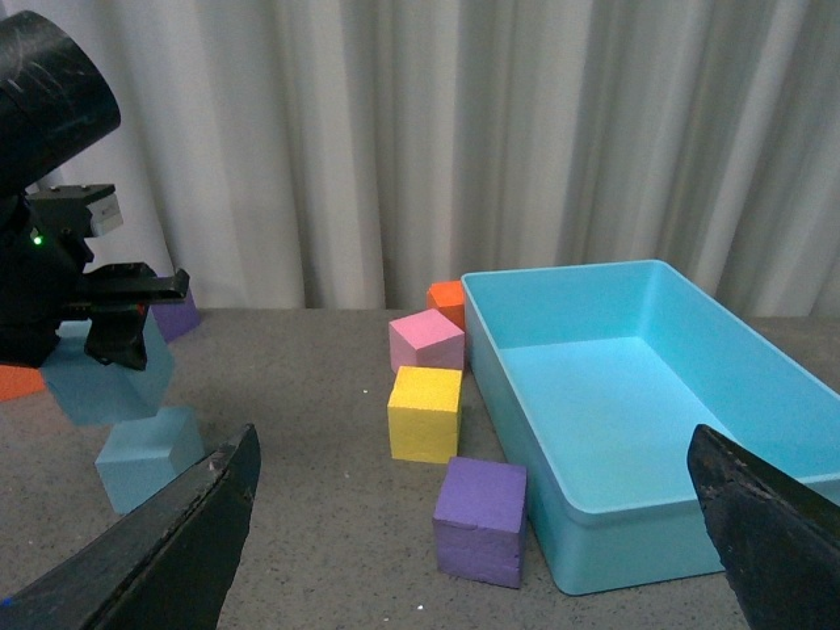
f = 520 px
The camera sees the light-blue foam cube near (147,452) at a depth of 39.3 cm.
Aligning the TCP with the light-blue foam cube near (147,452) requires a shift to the left.
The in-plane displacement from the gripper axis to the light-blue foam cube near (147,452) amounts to 21.6 cm left and 21.3 cm down.
